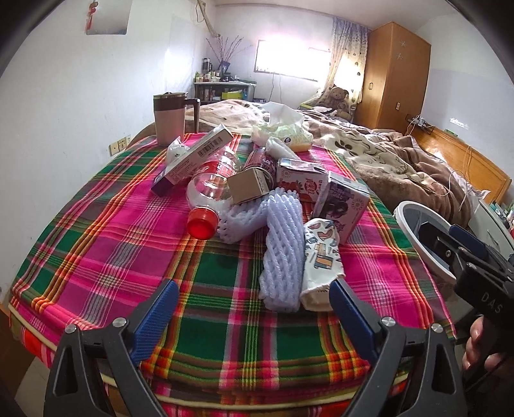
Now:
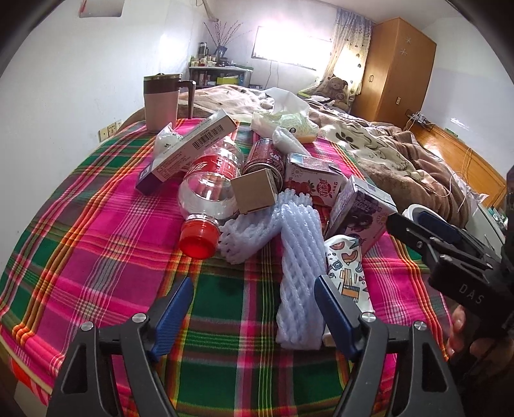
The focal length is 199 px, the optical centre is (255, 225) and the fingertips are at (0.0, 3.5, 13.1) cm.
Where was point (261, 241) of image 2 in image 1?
[251, 223]
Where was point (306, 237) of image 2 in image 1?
[286, 218]
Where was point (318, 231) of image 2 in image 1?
[297, 214]
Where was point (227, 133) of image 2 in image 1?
[226, 143]
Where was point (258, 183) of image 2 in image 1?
[247, 180]
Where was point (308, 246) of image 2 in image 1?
[286, 224]
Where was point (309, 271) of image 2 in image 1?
[287, 243]
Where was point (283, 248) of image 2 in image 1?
[268, 228]
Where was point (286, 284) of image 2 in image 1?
[268, 253]
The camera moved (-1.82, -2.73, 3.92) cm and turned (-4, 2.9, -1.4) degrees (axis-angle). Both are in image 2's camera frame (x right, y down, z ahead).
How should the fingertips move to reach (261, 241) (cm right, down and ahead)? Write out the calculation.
Same point in image 1: (251, 223)
Lens distortion: small
Without the rotation = (251, 223) rotated by (4, -2.9, 1.4) degrees = (241, 209)
Parallax in y = 209 - 241 = -32 px
Pixels from centre = 209 - 225 = -16 px
Depth = (focal length × move down - pixels from centre × move ahead) / parallax = (199 × (-2.73) - (-16) × 3.92) / (-32) = (-543.27 - (-62.72)) / (-32) = -480.55 / (-32) = 15.0 cm
Right of the camera = (x - centre x) × depth / focal length = (261 - 255) × 15.0 / 199 = 0.5 cm
Down from the camera = (y - centre y) × depth / focal length = (241 - 225) × 15.0 / 199 = 1.2 cm
Offset = (right, down, depth) - fingertips = (0.5, 1.2, 15.0) - (0.0, 3.5, 13.1) = (0.5, -2.3, 1.9) cm
Is that point where the fingertips would close? no
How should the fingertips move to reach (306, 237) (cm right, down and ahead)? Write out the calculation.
Same point in image 1: (286, 218)
Lens distortion: small
Without the rotation = (286, 218) rotated by (4, -2.9, 1.4) degrees = (276, 205)
Parallax in y = 205 - 237 = -32 px
Pixels from centre = 205 - 225 = -20 px
Depth = (focal length × move down - pixels from centre × move ahead) / parallax = (199 × (-2.73) - (-20) × 3.92) / (-32) = (-543.27 - (-78.4)) / (-32) = -464.87 / (-32) = 14.5 cm
Right of the camera ≈ 3.9 cm
Down from the camera ≈ 0.9 cm
Offset = (right, down, depth) - fingertips = (3.9, 0.9, 14.5) - (0.0, 3.5, 13.1) = (3.9, -2.6, 1.4) cm
Is that point where the fingertips would close? no
